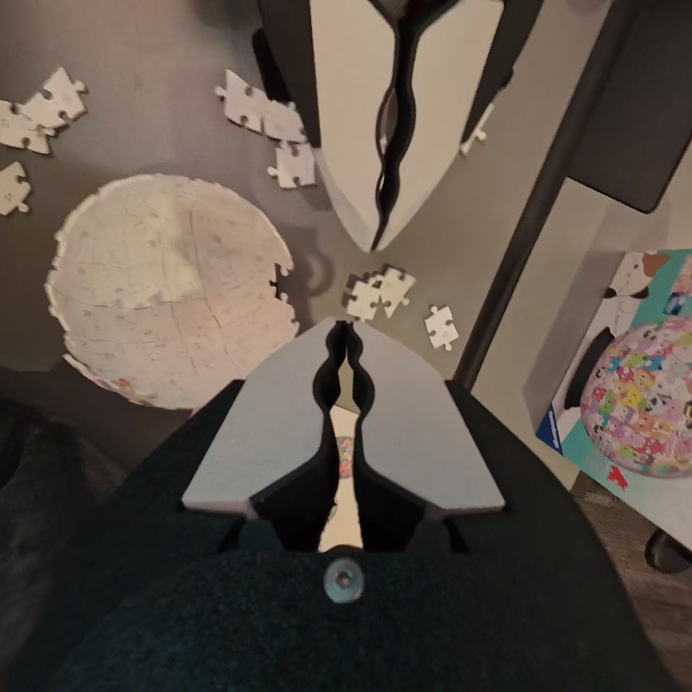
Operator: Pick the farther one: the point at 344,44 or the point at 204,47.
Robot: The point at 204,47
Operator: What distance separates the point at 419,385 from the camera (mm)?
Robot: 93 mm
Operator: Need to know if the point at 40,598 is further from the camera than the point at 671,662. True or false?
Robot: False
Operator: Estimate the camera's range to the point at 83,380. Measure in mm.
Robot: 268 mm
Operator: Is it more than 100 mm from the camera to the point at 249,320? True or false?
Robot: True
